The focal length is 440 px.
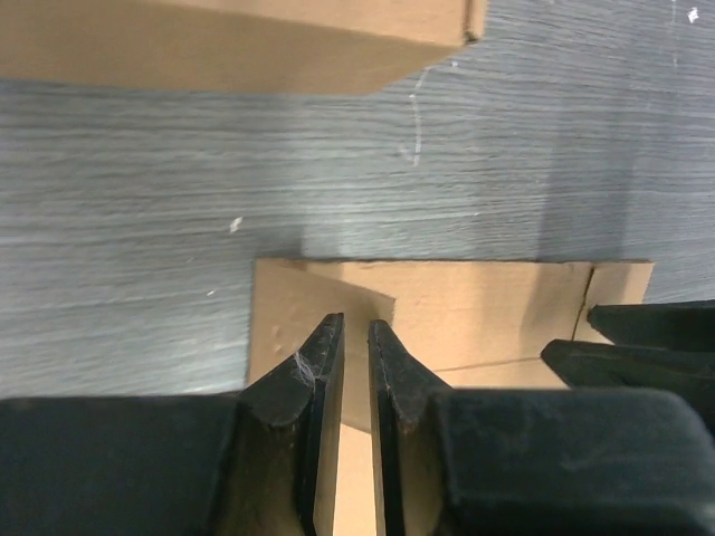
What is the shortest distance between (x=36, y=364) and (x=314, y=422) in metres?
0.129

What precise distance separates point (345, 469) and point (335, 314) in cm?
11.7

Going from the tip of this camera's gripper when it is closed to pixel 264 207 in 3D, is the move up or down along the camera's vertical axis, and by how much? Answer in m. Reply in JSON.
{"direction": "up", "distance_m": 0.041}

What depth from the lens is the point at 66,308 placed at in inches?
5.84

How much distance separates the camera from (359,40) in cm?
10.7

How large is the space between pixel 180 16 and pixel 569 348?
210 mm

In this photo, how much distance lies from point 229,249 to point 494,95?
5.20 inches

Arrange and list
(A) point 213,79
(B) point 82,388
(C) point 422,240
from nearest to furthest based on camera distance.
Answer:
(A) point 213,79, (B) point 82,388, (C) point 422,240

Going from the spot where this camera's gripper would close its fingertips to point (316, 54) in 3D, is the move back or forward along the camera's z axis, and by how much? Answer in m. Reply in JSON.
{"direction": "back", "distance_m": 0.033}

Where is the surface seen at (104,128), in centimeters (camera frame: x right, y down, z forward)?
(-8.0, -4.5, 13.7)

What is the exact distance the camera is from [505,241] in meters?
0.221

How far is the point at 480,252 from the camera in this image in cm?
21.7

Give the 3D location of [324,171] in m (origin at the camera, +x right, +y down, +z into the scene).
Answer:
(-0.013, -0.039, 0.171)

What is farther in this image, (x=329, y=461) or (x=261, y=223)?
(x=261, y=223)

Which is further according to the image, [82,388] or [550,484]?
[82,388]

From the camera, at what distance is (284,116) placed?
159mm

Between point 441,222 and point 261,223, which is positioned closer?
point 261,223

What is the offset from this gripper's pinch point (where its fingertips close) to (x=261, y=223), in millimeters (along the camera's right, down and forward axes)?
(-35, -35, 18)

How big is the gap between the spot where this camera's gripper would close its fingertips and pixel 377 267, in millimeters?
49

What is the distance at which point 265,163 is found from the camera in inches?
6.35

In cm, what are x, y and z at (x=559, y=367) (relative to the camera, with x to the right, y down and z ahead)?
(10.2, 5.0, 22.2)

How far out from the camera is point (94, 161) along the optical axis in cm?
13.9

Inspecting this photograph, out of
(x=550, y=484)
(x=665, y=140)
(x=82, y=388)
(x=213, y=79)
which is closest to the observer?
(x=550, y=484)

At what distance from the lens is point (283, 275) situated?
0.167 meters

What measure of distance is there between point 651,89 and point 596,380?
15.8cm

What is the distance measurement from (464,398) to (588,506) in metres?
0.011

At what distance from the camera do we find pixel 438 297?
0.214 m
